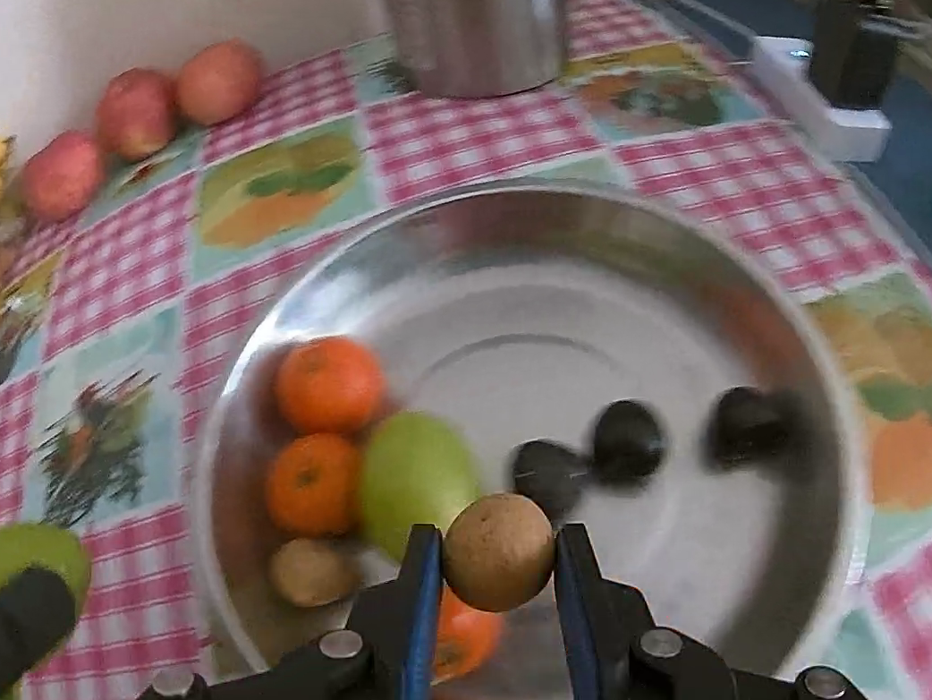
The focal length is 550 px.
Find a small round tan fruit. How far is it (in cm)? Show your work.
Position in the image: (502, 538)
Endpoints: (499, 493), (499, 611)
Span in the image = 611 - 493 = 118 px
Physical span ≈ 2.6 cm
Distance = focal length × physical span / span in the image = 550 × 2.6 / 118 = 12.1 cm
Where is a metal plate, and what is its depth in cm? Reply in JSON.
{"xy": [512, 308], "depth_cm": 23.5}
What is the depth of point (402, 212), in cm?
22.7
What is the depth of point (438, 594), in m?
0.106
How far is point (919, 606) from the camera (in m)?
0.152
